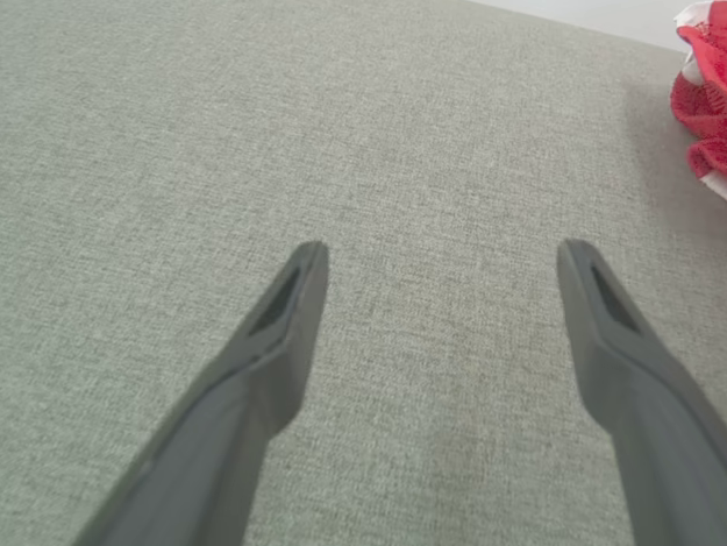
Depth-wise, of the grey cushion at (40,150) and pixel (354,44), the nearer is the grey cushion at (40,150).
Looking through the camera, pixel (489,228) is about 22 cm away.
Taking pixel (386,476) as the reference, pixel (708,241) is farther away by 6 cm.
